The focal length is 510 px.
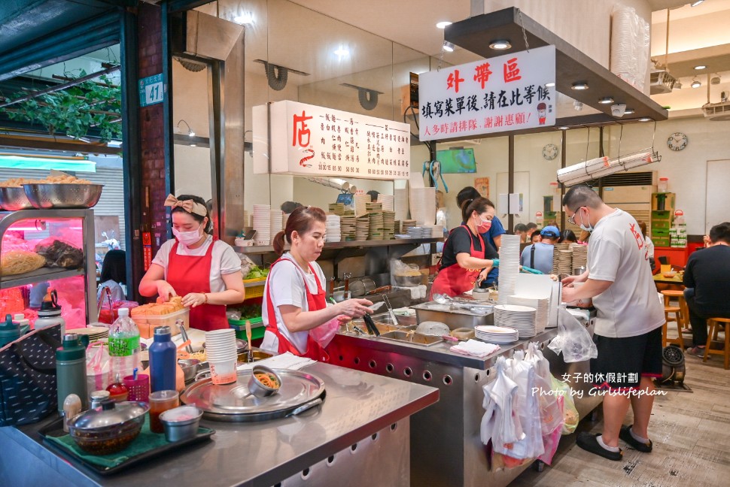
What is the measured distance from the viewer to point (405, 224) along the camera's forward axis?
236 inches

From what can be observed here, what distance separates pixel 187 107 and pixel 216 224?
3.11 feet

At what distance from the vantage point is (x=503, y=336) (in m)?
2.89

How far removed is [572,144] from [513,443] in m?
10.5

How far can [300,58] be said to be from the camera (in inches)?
225

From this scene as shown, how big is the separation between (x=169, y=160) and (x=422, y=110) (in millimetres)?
1935

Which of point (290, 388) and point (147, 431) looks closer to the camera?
point (147, 431)

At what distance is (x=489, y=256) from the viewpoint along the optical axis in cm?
481

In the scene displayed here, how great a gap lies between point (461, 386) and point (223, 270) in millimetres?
1670

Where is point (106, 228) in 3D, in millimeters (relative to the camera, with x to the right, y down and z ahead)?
(-5923, -336, 11711)

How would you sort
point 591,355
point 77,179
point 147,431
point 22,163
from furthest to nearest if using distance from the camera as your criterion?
point 22,163
point 591,355
point 77,179
point 147,431

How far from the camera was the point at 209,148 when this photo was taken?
13.6 feet

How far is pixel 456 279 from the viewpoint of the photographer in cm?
454

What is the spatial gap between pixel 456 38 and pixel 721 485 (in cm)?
321

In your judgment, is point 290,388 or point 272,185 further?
point 272,185

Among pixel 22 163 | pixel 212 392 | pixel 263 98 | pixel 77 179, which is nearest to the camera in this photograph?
pixel 212 392

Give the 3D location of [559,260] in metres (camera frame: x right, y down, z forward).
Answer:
(2.05, 0.18, 5.39)

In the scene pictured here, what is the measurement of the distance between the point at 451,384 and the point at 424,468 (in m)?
0.51

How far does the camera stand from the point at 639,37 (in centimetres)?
462

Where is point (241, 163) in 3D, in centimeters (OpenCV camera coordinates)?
(-101, -66, 420)

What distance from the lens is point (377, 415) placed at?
168 centimetres

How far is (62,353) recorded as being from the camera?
158 cm
